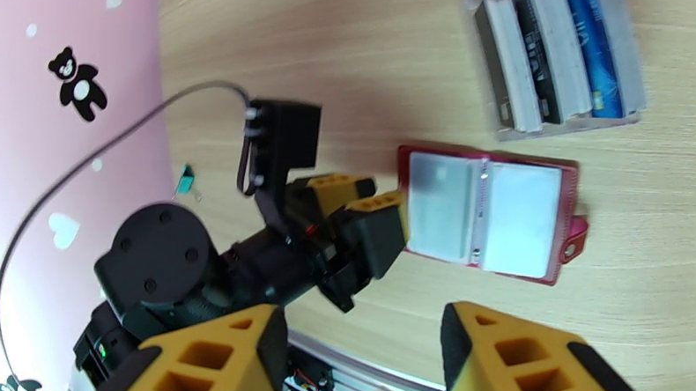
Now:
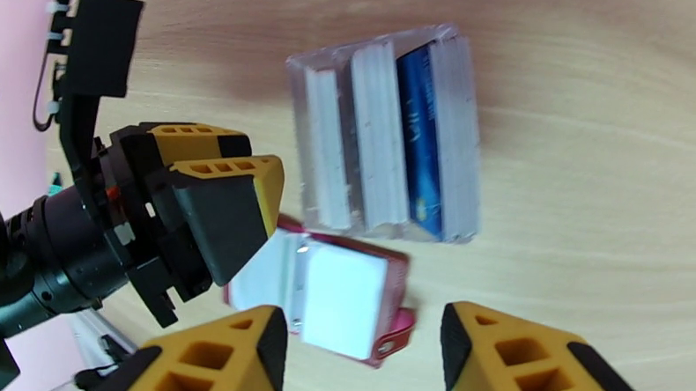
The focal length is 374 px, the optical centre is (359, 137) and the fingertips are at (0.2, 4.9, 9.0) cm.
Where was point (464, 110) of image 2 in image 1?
[620, 10]
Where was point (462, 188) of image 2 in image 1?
[631, 69]
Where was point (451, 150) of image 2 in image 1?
[618, 40]
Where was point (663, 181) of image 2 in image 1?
out of view
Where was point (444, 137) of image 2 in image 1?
[612, 30]
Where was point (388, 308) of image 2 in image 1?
[564, 218]
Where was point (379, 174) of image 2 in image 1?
[565, 72]
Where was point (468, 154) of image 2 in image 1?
[630, 42]
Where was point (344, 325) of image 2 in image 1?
[523, 243]
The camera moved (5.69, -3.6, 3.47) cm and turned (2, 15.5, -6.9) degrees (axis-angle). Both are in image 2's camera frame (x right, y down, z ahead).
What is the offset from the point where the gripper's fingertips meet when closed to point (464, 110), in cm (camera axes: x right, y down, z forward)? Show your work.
Same point in image 1: (620, 10)
Lens distortion: too large to triangulate
Depth by eye ≈ 14.8 cm
Right of the camera = (x - centre x) · depth / focal length = (464 - 359) · 14.8 / 374 = 4.2 cm
Down from the camera = (y - centre y) · depth / focal length = (110 - 137) · 14.8 / 374 = -1.1 cm
Offset = (right, down, depth) - fingertips = (4.2, -1.1, 14.8) - (0.2, 4.9, 9.0) = (4.0, -6.0, 5.8) cm
If I closed now, would that point be between the fingertips? no
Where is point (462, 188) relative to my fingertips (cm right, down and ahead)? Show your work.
Same point in image 1: (631, 69)
Lens distortion: too large to triangulate
Depth by eye ≈ 15.2 cm
Right of the camera ≈ 4.4 cm
Down from the camera ≈ 2.2 cm
Offset = (right, down, depth) - fingertips = (4.4, 2.2, 15.2) - (0.2, 4.9, 9.0) = (4.2, -2.7, 6.2) cm
If I closed now, would that point be between the fingertips? no
